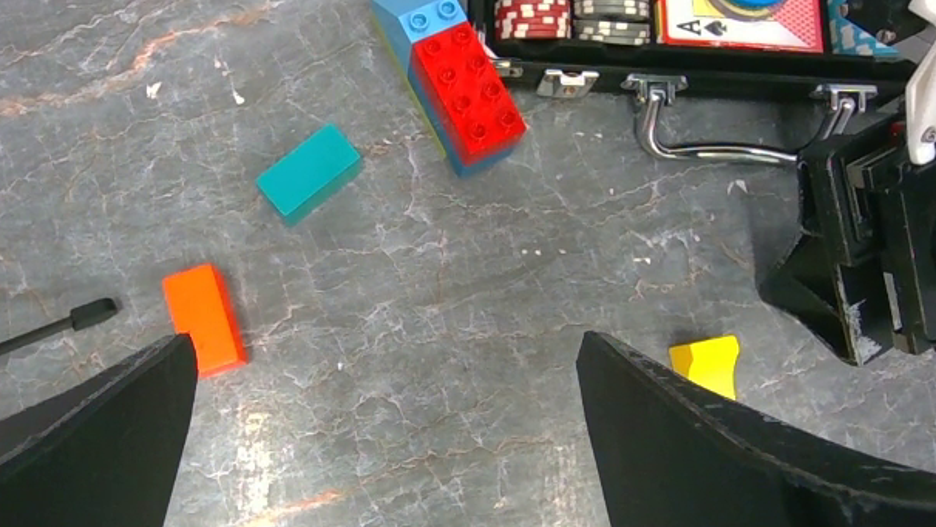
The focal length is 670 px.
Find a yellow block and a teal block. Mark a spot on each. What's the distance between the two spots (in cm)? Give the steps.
Yellow block: at (705, 359), depth ≈ 33.4 cm
Teal block: at (314, 172), depth ≈ 34.1 cm
Gap in the image plane ≈ 21.8 cm
Depth gap = 34.1 - 33.4 = 0.7 cm
Distance = √(gap in the image plane² + depth gap²) = √(21.8² + 0.7²) = 21.8 cm
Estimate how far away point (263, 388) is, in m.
0.34
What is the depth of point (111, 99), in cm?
36.8
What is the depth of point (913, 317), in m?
0.26
